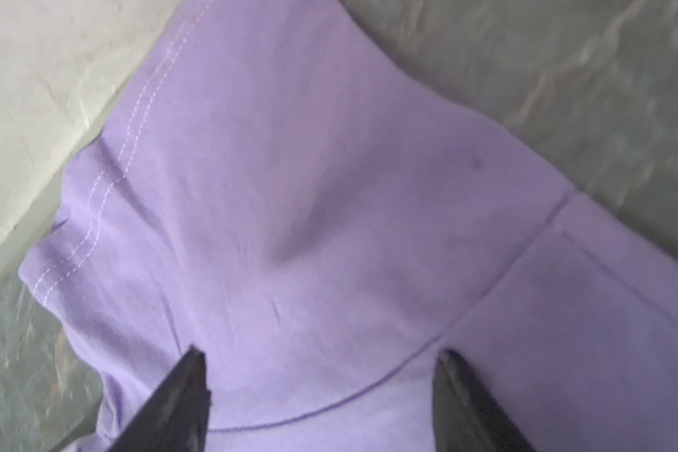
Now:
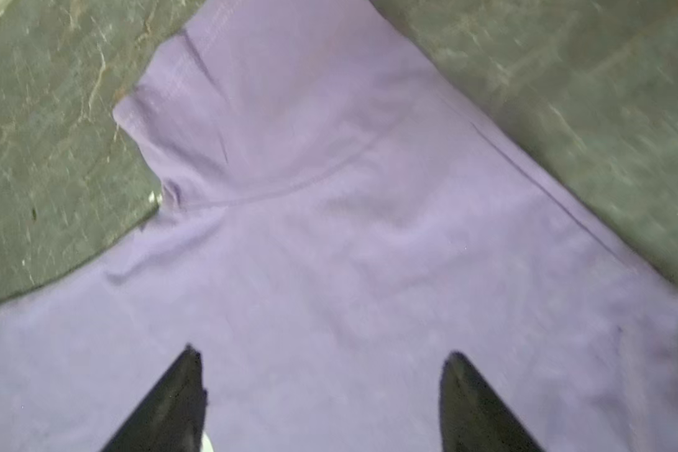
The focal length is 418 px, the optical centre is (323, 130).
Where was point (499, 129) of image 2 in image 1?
out of view
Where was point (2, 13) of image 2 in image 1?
out of view
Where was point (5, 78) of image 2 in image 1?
out of view
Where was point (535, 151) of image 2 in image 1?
out of view
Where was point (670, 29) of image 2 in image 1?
out of view
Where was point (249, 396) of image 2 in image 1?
out of view
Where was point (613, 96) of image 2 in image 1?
out of view
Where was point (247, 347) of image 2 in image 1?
out of view
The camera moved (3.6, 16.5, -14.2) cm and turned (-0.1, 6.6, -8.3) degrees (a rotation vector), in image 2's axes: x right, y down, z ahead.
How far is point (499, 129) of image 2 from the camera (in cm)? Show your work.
Same point in image 1: out of view, so can't triangulate
Depth by eye ≈ 18.5 cm
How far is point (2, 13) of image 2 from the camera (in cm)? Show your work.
Same point in image 1: out of view, so can't triangulate
Depth by eye ≈ 36.2 cm
